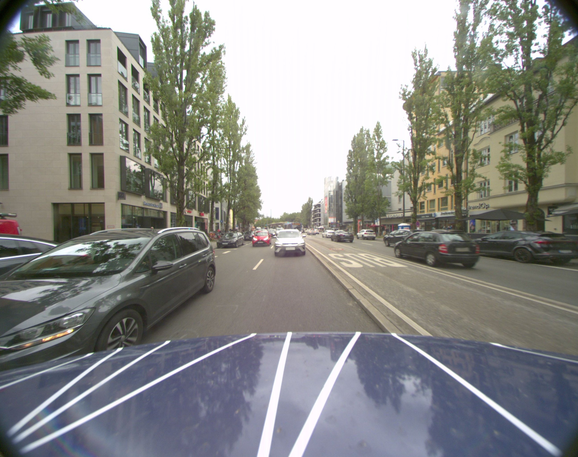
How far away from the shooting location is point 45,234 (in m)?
17.8

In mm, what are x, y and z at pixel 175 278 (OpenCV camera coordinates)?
(-1997, 822, 3540)

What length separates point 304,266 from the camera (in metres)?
8.88

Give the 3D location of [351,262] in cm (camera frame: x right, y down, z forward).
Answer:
(280, 143, 918)

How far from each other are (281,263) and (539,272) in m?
10.4

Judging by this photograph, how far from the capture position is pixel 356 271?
24.0 feet

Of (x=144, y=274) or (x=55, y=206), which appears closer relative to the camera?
(x=144, y=274)

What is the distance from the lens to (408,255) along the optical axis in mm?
9501

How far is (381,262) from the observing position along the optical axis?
915 cm

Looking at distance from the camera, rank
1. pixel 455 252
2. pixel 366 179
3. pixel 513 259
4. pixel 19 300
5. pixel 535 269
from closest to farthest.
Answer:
pixel 19 300 < pixel 455 252 < pixel 535 269 < pixel 513 259 < pixel 366 179

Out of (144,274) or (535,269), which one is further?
(535,269)

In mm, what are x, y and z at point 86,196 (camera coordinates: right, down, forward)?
(-17719, -2970, 17639)

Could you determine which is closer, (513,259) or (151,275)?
(151,275)

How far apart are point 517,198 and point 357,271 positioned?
2294 centimetres

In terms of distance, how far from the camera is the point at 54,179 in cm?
1766

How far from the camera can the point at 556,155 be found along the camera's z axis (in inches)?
532

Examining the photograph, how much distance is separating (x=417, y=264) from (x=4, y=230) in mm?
16709

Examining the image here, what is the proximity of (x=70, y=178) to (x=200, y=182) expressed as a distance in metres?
10.8

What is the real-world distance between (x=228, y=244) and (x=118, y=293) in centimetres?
1554

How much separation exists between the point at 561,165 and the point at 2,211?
1705 inches

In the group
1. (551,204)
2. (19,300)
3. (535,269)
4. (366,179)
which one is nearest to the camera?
(19,300)

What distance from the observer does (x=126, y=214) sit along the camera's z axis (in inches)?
792

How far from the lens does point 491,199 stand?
2173cm
